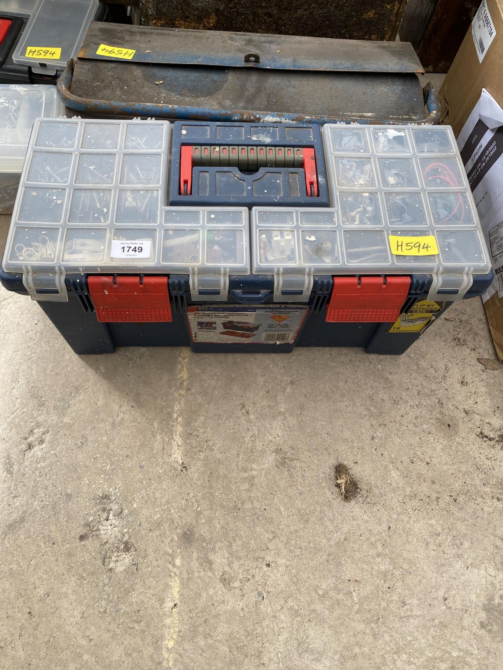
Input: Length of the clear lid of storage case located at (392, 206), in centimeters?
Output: 26.1
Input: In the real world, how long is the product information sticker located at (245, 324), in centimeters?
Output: 14.4
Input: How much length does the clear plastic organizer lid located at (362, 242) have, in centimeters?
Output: 26.6
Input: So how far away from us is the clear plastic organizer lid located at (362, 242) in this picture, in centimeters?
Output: 58.0
